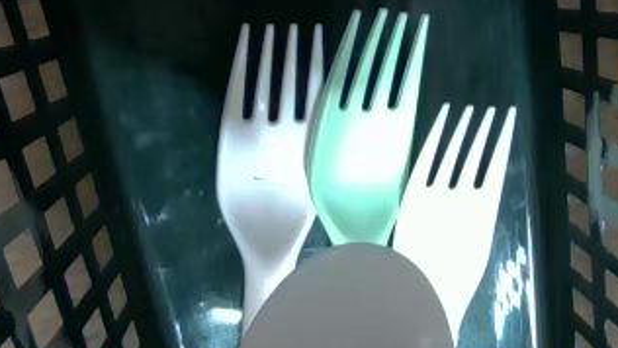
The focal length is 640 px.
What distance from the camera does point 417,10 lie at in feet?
0.48

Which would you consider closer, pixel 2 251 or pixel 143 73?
pixel 2 251

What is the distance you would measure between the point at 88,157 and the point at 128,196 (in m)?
0.02

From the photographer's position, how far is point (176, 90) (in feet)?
0.49

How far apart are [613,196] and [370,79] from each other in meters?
0.06

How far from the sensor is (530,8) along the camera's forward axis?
0.14m

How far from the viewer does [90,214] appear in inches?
5.29

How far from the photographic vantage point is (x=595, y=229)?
0.463 feet

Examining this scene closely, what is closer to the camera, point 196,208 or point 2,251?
point 2,251

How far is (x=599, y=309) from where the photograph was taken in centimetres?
14.6

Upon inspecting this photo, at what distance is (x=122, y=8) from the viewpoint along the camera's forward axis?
14.3 centimetres

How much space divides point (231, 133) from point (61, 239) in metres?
0.04

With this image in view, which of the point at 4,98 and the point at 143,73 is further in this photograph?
the point at 143,73

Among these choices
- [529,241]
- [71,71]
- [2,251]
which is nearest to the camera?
[2,251]

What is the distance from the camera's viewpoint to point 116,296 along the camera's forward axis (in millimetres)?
141

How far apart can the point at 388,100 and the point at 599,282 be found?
6.4cm

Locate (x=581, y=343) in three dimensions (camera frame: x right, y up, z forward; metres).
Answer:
(0.069, -0.043, 0.157)

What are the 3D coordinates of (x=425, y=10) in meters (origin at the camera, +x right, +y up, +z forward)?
(0.027, 0.038, 0.147)

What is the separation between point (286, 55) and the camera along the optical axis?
14.8 cm

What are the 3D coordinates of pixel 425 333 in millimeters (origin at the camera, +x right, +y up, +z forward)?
(16, -22, 89)

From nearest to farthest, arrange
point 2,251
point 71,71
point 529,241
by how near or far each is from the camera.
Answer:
point 2,251 < point 71,71 < point 529,241

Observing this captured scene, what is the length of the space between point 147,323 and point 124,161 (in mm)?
40
